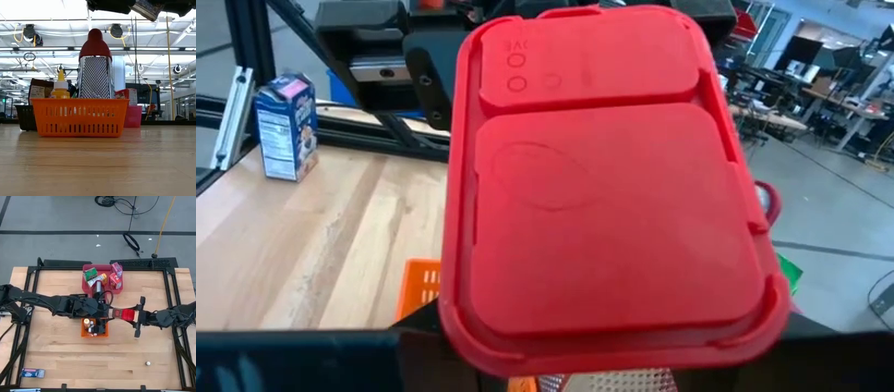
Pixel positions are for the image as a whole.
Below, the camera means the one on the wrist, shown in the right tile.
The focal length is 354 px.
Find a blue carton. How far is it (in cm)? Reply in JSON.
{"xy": [286, 124], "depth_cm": 43.8}
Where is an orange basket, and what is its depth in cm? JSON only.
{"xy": [422, 288], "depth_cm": 36.6}
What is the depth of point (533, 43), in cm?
6.8
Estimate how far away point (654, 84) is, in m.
0.062
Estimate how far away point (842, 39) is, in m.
4.129
